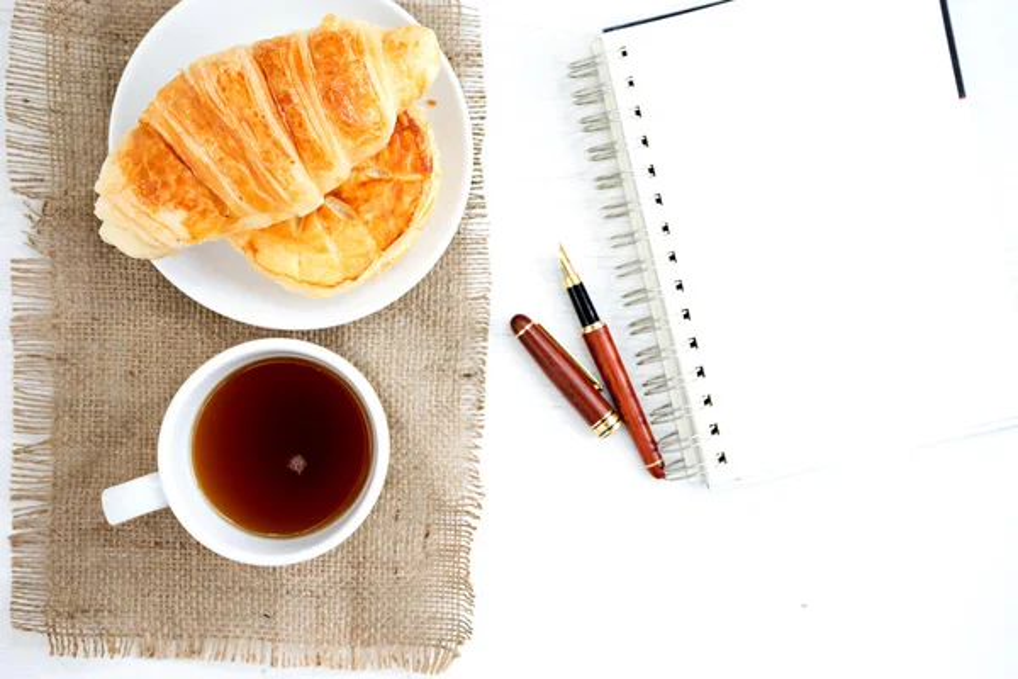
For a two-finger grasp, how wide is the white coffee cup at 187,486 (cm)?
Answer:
8.9 centimeters
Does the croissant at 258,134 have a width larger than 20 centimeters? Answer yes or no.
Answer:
no
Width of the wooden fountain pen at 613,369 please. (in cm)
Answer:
1.2 centimeters
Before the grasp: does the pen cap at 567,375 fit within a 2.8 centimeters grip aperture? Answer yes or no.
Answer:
yes
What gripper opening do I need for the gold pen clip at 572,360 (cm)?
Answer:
0.3 centimeters
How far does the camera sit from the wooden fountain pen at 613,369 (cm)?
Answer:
57.4 centimeters
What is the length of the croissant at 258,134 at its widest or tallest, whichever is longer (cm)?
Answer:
15.1 centimeters
